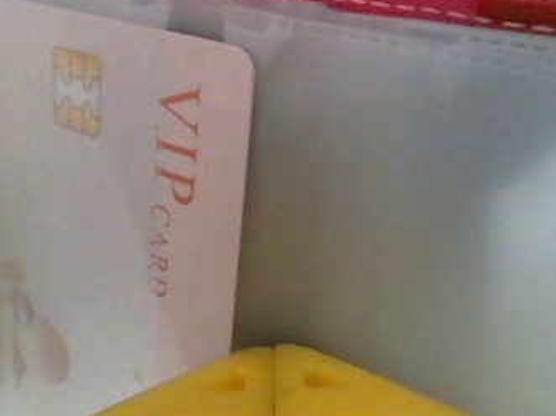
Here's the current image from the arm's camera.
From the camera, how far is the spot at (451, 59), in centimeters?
Somewhere near 7 cm.

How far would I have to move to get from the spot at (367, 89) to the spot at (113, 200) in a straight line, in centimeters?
About 5 cm.

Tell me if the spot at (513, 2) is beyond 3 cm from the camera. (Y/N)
Y

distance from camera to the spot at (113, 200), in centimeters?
Maybe 11 cm.

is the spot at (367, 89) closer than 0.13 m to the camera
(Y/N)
Y

